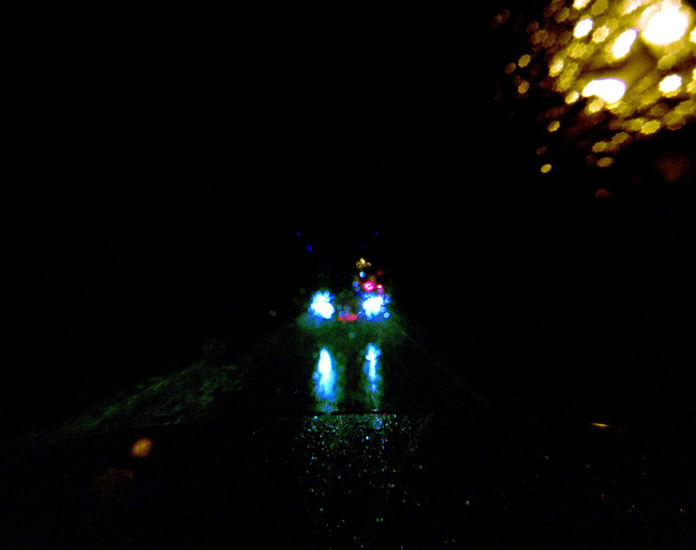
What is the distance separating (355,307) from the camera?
7.59 metres

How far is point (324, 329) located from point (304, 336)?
2.54 ft

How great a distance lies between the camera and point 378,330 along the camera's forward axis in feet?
27.9

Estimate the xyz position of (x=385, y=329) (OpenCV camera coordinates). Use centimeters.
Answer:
(127, 181, 869)

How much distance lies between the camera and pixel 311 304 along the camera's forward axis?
1758 cm

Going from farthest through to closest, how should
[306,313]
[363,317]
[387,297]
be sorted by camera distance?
[387,297] → [306,313] → [363,317]

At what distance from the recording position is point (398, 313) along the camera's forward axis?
12.5m

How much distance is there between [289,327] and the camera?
366 inches

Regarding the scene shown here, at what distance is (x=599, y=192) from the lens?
10354 mm

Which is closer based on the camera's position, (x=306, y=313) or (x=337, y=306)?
(x=337, y=306)

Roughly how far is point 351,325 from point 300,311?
22.6 ft

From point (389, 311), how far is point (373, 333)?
5330 mm

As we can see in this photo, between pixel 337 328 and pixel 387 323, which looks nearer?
pixel 337 328

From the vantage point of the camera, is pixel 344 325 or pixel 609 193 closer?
pixel 344 325

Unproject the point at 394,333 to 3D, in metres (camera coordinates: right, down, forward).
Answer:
(1.40, 1.79, 7.90)

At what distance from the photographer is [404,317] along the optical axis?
454 inches

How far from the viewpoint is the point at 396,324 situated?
9584mm

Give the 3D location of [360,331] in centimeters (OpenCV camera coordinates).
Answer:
(37, 172, 786)

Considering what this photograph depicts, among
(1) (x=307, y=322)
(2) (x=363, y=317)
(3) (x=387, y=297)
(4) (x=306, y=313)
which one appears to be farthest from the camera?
(3) (x=387, y=297)

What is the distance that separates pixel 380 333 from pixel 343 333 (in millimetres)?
1171

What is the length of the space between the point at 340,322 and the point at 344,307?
0.51 meters

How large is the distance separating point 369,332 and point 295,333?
2.46 meters

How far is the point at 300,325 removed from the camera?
1001 cm
